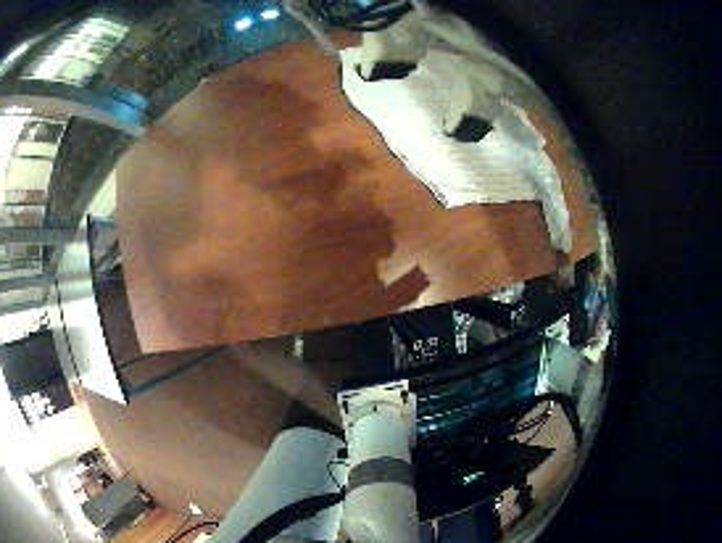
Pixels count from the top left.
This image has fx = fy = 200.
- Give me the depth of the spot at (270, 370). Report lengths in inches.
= 38
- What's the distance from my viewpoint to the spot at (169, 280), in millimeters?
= 260
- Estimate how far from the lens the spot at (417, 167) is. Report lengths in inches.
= 11
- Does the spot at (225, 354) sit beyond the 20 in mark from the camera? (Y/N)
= Y
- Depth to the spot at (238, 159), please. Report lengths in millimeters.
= 275
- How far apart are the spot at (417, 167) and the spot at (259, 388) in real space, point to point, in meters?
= 1.27
